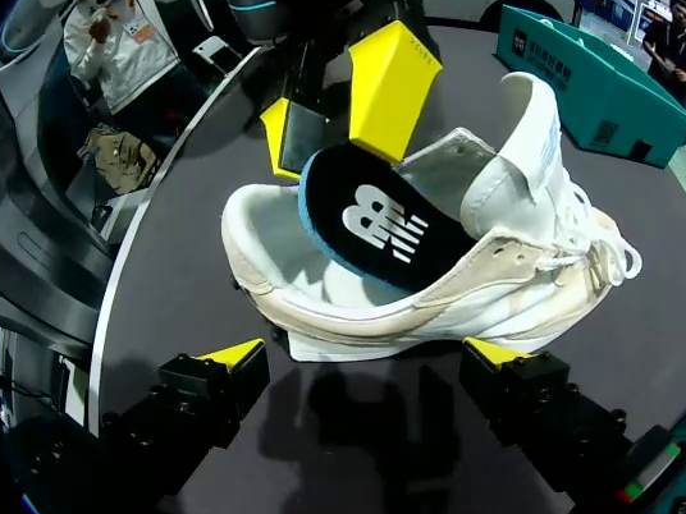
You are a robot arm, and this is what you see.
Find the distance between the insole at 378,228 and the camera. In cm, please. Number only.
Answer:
11.0
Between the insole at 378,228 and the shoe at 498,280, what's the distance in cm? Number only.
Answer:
5.5
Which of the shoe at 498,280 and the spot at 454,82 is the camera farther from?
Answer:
spot at 454,82
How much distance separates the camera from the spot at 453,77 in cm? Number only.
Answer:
36.5
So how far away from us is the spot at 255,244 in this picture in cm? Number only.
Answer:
10.7
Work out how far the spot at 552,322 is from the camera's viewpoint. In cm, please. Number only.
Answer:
12.9
